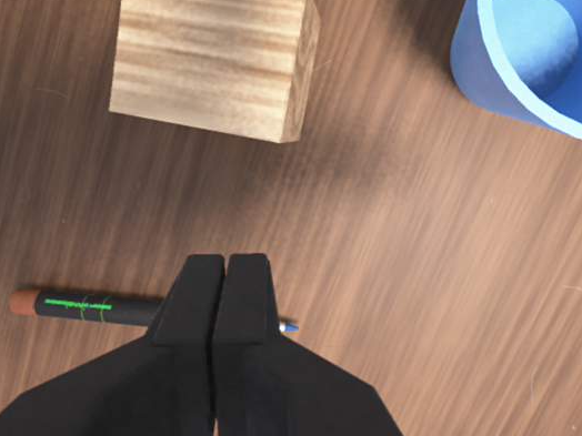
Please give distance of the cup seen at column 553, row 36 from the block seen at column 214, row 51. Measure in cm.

Roughly 13 cm.

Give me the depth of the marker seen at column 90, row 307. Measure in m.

Roughly 0.23 m.

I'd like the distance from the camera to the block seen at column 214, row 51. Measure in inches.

Roughly 6 in.

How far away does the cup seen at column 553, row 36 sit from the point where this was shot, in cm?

Roughly 19 cm.

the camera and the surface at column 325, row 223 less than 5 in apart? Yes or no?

No.

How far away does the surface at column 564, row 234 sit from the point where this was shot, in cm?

Roughly 20 cm.

